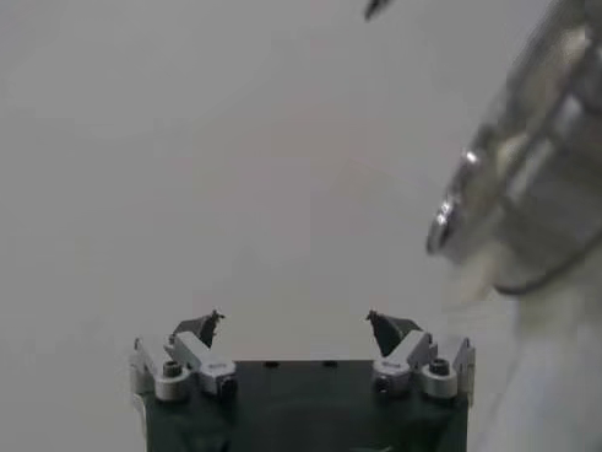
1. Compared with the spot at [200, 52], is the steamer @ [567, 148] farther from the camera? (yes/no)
No
